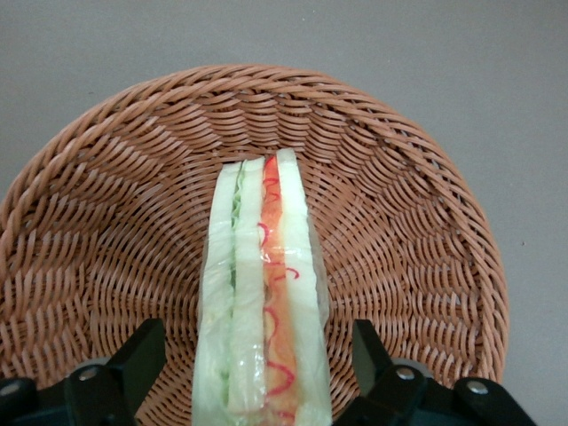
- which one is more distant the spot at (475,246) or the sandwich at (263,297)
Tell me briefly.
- The spot at (475,246), by depth.
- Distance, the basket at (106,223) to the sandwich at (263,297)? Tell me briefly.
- ~13.7 cm
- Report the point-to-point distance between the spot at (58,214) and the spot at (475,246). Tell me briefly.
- 23.3 cm
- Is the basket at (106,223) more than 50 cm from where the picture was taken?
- No
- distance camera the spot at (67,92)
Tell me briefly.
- 22.7 cm, roughly.
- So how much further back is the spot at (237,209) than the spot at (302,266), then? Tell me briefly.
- Around 2.3 cm deeper.
